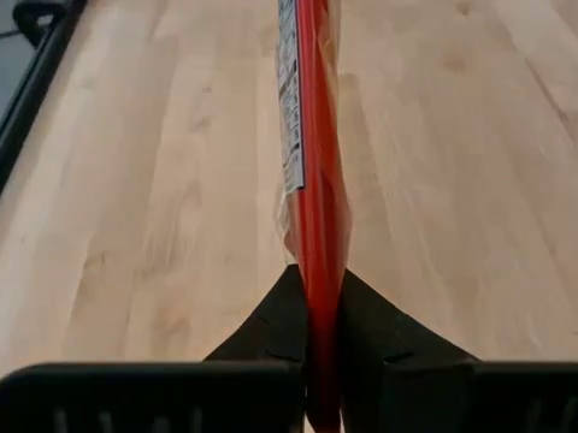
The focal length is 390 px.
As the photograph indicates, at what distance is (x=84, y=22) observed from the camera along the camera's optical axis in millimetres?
522

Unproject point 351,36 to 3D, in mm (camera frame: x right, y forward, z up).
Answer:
(63, 397, 182)

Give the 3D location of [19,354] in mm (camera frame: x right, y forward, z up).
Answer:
(-193, 272, -99)

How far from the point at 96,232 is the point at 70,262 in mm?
31

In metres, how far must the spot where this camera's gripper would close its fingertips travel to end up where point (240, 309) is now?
0.162

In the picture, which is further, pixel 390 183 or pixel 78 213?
pixel 78 213

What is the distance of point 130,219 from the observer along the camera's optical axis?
320mm

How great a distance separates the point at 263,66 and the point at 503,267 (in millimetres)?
288

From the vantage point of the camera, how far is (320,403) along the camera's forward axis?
0.079 m

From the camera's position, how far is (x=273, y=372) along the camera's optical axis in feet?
0.118

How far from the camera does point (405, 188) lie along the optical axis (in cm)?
28.8

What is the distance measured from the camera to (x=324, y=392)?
0.079 meters

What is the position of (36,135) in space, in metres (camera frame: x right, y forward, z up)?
(-0.268, 0.407, 0.086)

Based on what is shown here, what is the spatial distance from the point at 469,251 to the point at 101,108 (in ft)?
1.243

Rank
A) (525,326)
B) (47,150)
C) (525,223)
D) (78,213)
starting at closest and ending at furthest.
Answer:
(525,326), (525,223), (78,213), (47,150)

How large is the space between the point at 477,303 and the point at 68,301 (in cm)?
28.5

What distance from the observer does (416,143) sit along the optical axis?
308mm

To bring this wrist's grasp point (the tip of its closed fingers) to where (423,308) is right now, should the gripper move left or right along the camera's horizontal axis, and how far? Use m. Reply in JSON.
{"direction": "right", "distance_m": 0.074}

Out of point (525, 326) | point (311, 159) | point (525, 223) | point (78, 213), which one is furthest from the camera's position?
point (78, 213)

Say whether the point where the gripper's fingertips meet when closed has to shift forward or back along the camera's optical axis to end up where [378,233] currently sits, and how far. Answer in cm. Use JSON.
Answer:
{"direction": "forward", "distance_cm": 16.3}

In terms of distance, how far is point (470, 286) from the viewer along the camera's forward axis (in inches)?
9.50

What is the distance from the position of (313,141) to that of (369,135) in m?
0.246

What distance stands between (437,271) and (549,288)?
0.207 ft

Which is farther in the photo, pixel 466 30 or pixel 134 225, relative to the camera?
pixel 466 30

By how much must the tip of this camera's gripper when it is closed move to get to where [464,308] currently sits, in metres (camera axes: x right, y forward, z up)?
(0.097, 0.125, -0.035)

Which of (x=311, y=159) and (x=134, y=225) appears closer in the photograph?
(x=311, y=159)

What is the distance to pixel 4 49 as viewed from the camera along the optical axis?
2.374 m
